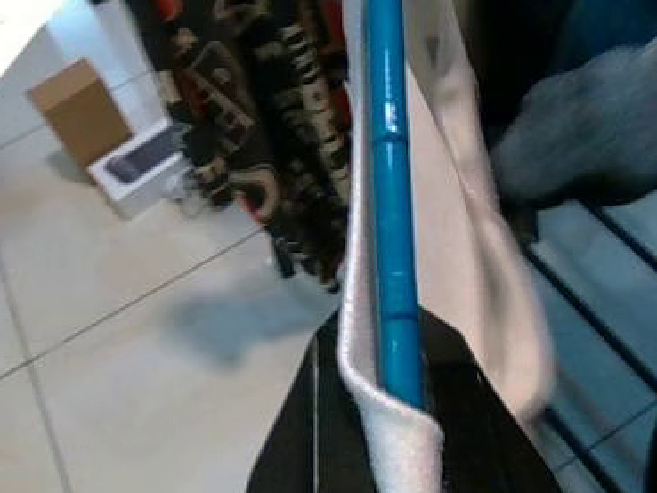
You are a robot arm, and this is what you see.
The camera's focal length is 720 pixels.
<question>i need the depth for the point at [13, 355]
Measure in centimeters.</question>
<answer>About 108.0 cm.</answer>
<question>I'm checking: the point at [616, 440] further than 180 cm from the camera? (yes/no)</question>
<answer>No.</answer>
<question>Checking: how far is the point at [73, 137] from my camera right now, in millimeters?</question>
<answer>About 1194 mm.</answer>
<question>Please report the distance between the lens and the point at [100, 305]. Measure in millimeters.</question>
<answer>About 1105 mm.</answer>
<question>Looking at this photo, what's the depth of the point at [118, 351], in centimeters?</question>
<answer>About 104.5 cm.</answer>
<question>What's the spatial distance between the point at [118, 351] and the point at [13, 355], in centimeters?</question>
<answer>About 17.4 cm.</answer>
